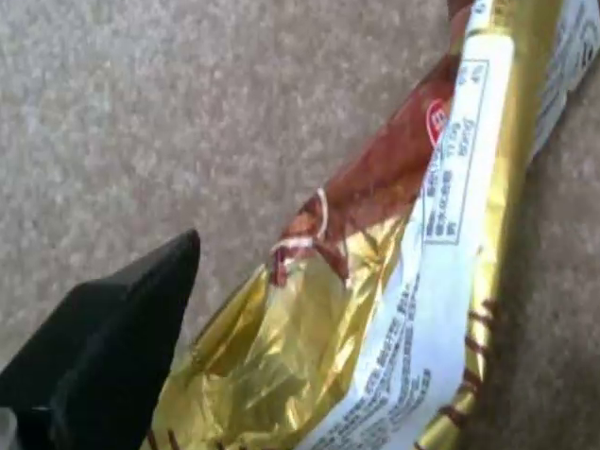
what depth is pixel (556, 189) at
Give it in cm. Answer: 12.5 cm
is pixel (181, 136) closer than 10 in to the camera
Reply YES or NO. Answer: YES
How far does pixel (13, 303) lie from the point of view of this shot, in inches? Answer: 6.4 in
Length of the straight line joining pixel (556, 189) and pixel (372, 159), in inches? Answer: 2.1 in
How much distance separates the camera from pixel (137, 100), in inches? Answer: 6.8 in
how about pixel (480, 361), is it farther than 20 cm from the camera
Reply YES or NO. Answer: NO
